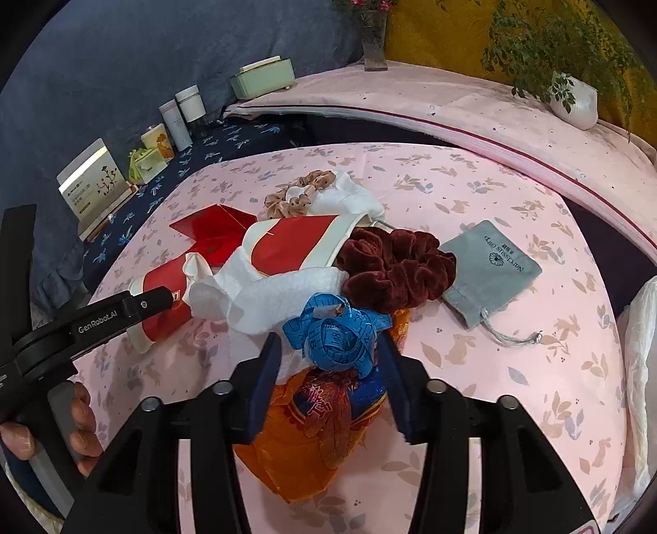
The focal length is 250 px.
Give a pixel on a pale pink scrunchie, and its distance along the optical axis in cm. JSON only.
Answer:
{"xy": [279, 206], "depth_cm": 23.7}

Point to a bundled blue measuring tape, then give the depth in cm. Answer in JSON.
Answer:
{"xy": [332, 332], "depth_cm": 11.0}

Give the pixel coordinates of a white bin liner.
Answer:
(640, 349)

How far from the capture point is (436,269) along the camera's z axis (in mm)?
148

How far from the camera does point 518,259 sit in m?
0.173

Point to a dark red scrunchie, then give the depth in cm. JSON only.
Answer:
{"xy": [394, 267], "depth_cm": 14.6}

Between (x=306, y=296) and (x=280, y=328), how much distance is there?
0.021 metres

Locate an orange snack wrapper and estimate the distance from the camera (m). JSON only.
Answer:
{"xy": [312, 435], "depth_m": 0.117}

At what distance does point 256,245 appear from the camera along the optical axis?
0.180m

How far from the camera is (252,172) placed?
36.7cm

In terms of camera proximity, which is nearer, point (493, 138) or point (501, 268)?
point (501, 268)

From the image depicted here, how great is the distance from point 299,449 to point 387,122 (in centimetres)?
45.4

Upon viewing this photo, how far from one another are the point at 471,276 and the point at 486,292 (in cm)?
1.8

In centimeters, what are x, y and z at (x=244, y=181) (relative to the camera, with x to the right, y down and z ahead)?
(-12.9, -14.3, 35.2)

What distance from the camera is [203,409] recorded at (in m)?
0.063

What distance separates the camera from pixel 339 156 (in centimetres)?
33.4

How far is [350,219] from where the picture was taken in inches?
6.73

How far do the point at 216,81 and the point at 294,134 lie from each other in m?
0.412

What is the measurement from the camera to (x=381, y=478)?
11.0 centimetres

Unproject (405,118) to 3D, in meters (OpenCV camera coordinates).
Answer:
(0.123, -0.257, 0.345)

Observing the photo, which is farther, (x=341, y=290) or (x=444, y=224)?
(x=444, y=224)

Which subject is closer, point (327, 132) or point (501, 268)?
point (501, 268)

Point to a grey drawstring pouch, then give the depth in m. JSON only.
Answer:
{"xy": [492, 267], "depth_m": 0.178}
